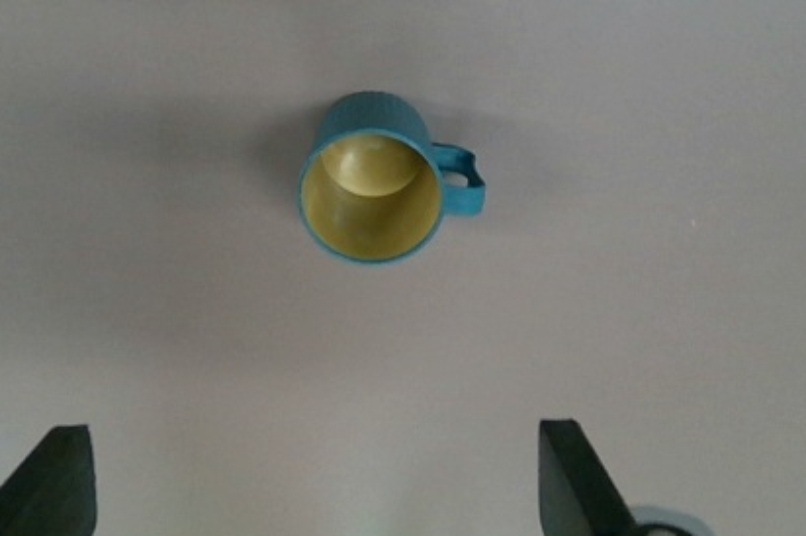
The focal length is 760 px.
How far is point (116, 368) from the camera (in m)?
0.58
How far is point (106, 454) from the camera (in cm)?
60.6
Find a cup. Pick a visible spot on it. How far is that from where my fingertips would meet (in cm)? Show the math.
Where the fingertips would meet: pixel (317, 435), depth ≈ 16.4 cm
Cup: pixel (376, 196), depth ≈ 51.6 cm
Ahead = object depth − fingertip depth = 51.6 − 16.4 = 35.2 cm
Right of the fingertips ≈ 1.7 cm
Down from the fingertips ≈ -3.5 cm
Total distance = √(ahead² + right² + down²) = √(35.2² + 1.7² + (-3.5)²) = 35.4 cm
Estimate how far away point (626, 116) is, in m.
0.49
